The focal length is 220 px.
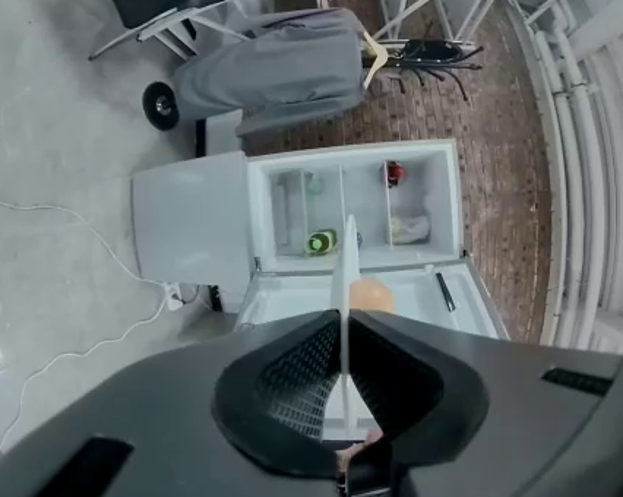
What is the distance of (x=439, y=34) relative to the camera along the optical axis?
35.65 inches

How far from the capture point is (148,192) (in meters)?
0.885

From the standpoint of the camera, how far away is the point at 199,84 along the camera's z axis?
2.686 feet

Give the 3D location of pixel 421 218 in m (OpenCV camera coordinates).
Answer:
(0.517, -0.129, 0.950)

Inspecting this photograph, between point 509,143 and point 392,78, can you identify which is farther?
point 509,143

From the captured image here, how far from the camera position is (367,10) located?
0.975 metres

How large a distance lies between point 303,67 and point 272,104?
0.214 meters

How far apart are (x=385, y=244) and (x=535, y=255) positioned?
119.4 centimetres

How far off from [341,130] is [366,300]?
134.0 centimetres

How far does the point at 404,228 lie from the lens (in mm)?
985

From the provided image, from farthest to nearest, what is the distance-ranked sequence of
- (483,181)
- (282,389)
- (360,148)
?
(483,181), (360,148), (282,389)

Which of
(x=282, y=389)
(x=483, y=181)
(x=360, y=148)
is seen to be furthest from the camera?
(x=483, y=181)

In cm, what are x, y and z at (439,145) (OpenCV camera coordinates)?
(47.0, -37.0, 66.6)

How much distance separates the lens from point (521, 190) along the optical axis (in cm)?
104.4

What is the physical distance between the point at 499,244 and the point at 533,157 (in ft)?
2.220

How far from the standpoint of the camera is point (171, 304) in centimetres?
135.6

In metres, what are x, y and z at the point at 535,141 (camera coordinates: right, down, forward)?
(1.541, -0.672, 0.932)

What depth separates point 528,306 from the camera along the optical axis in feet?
3.898

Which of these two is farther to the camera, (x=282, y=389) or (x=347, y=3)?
(x=347, y=3)

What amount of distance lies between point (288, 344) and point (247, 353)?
0.016 meters

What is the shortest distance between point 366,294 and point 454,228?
0.769m

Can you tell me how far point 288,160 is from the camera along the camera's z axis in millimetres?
783

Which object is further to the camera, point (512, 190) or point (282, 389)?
point (512, 190)
